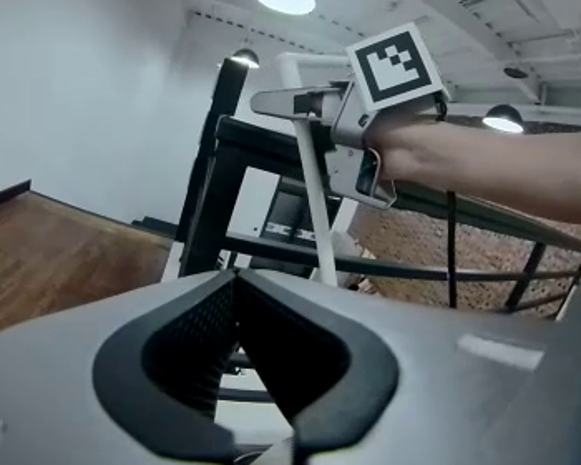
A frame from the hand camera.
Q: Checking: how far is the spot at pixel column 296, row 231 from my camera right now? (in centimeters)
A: That's 738.2 cm.
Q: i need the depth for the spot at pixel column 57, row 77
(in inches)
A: Depth: 41.9 in.
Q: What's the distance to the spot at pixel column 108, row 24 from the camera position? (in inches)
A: I'd estimate 51.7 in.
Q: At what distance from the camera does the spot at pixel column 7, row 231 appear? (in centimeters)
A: 95.0 cm or so.
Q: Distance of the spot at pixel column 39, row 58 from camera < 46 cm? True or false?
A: False
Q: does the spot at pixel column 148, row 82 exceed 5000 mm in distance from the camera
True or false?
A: False
